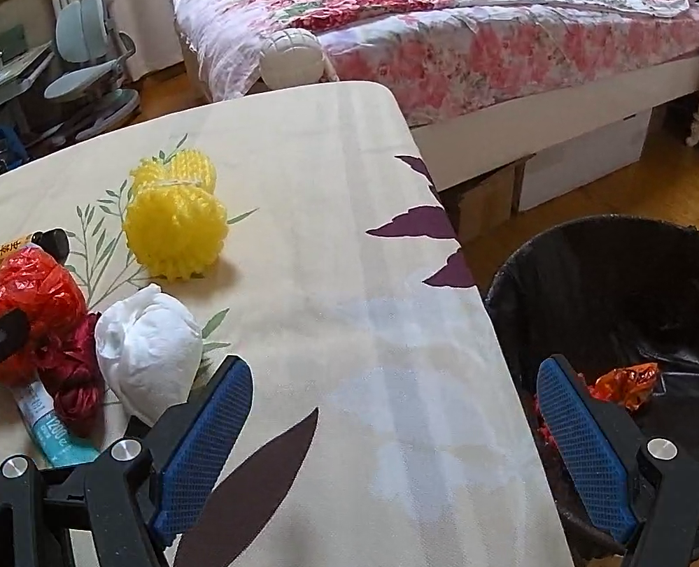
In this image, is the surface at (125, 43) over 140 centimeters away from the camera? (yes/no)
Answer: yes
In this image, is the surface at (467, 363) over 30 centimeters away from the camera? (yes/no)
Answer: no
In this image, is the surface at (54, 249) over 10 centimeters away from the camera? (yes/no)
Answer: yes
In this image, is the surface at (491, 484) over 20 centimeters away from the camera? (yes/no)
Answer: no
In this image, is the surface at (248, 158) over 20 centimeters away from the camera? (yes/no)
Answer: yes
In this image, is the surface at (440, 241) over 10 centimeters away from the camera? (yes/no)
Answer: yes
